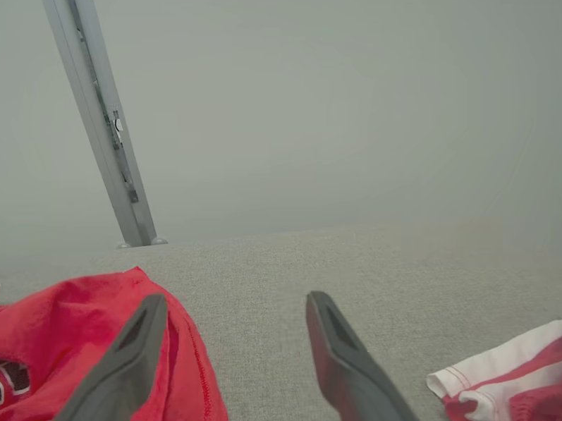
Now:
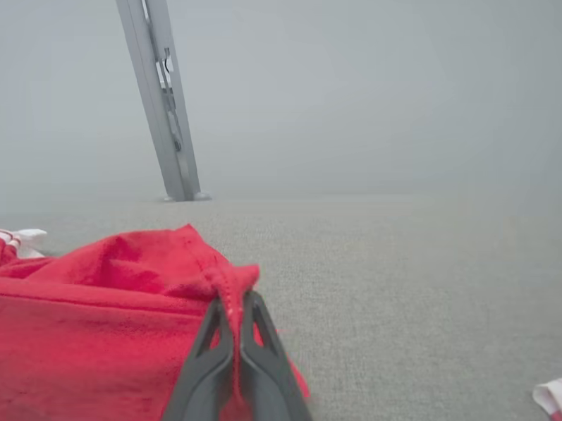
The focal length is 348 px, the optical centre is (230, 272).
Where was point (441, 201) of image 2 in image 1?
[361, 230]
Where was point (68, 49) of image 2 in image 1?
[22, 114]
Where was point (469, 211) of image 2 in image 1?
[384, 236]
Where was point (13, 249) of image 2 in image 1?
out of view
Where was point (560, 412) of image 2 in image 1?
[447, 395]
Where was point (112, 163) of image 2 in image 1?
[69, 216]
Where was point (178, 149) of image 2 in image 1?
[134, 200]
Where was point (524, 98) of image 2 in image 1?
[432, 137]
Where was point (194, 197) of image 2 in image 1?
[151, 242]
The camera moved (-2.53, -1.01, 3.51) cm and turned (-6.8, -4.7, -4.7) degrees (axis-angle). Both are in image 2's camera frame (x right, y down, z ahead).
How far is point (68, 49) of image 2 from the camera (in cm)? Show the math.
Match in image 1: (22, 114)
Lens distortion: small
Corrected for the turn = (22, 114) rotated by (6.8, 4.7, 4.7) degrees = (62, 53)
Shift in x = 62 - 68 = -6 px, too small to triangulate
Depth by eye: about 58.5 cm
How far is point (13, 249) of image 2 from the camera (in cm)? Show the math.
Match in image 1: out of view, so can't triangulate
Depth by eye: about 25.7 cm
